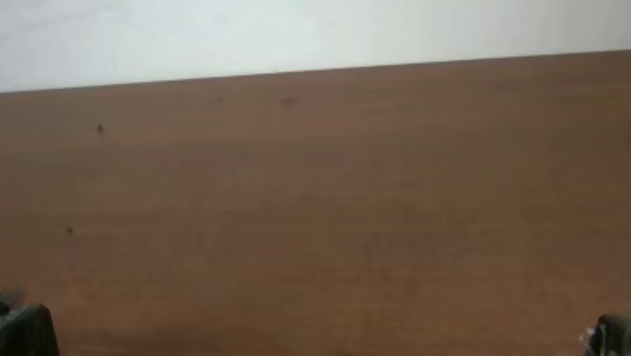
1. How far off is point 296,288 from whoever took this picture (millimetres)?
~349 mm
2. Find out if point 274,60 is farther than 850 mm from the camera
no
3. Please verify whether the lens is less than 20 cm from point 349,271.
no
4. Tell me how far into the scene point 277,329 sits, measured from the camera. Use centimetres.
~32.4 cm
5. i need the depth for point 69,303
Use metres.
~0.364 m
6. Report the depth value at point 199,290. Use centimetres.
~35.9 cm
